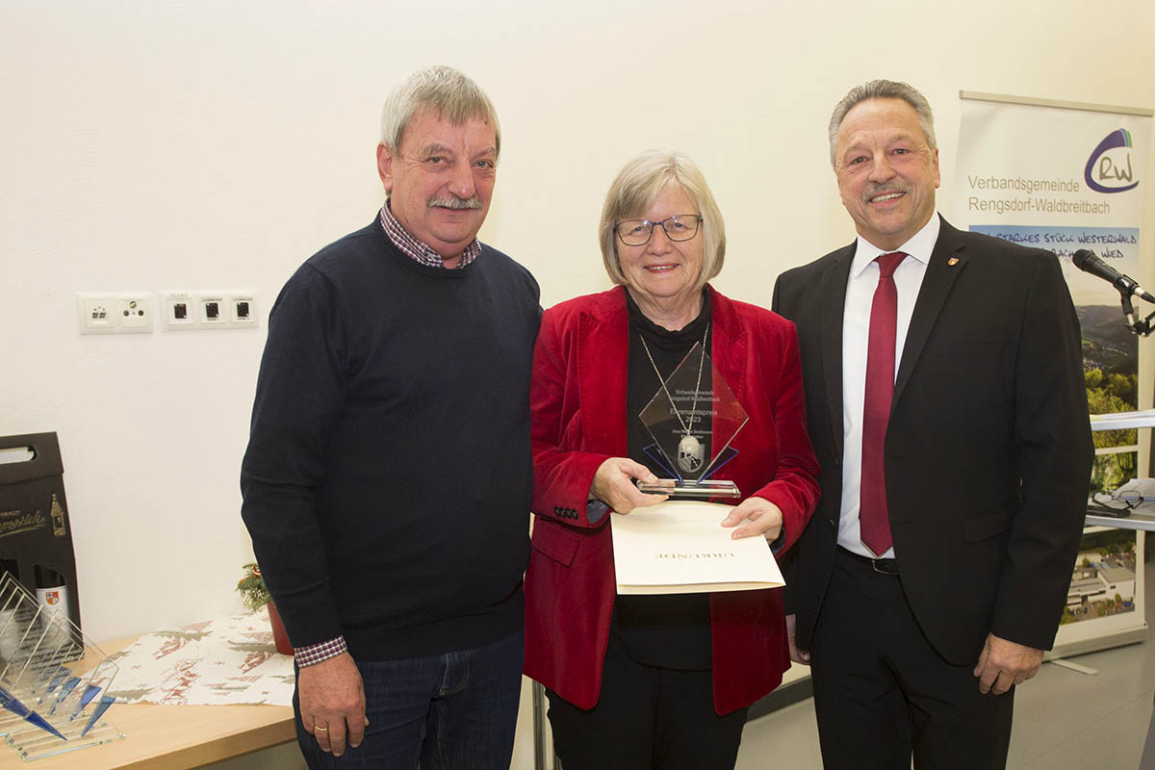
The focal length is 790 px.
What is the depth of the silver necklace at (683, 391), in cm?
165.1
